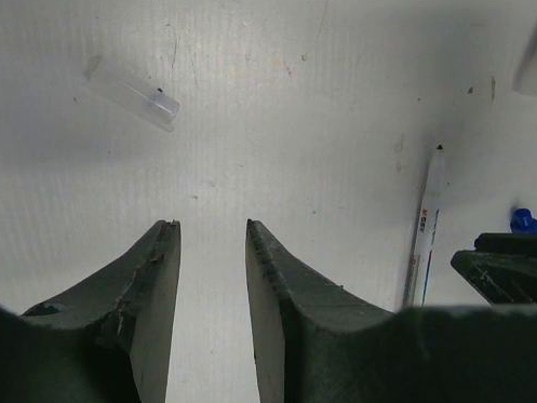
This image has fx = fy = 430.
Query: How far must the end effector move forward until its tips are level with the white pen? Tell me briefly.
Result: Roughly 2.2 in.
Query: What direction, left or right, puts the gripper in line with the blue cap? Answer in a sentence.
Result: Pretty sure it's right.
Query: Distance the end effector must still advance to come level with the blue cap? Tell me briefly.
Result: The blue cap: 3.1 in.
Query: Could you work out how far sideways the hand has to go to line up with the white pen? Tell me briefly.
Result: Should be 5.4 in to the right.
